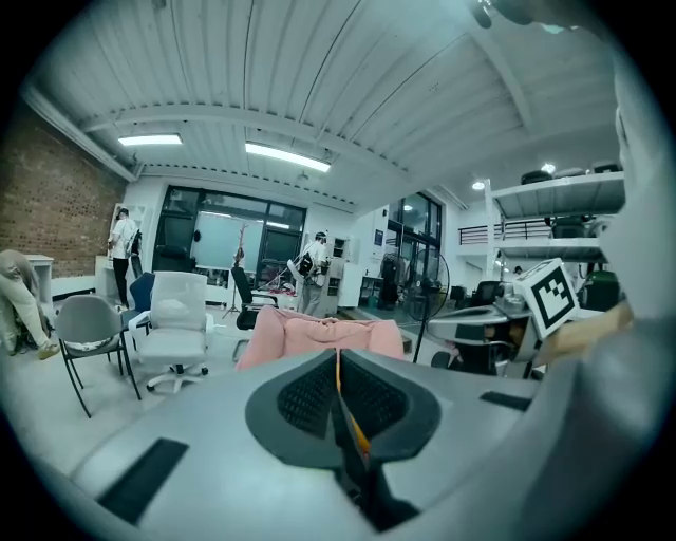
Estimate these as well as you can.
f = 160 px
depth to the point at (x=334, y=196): 3.83 meters
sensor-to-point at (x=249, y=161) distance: 2.49 meters
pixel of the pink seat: (x=317, y=336)
